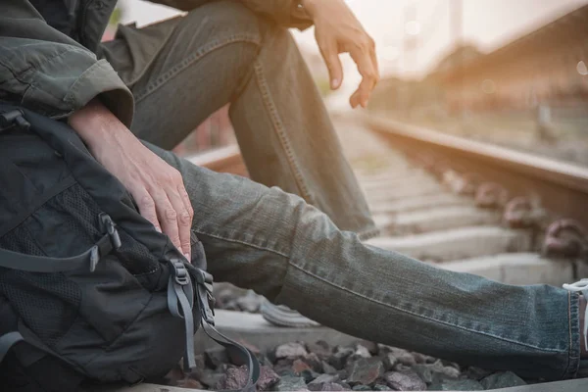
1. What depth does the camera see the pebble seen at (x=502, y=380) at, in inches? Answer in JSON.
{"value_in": 43.3}
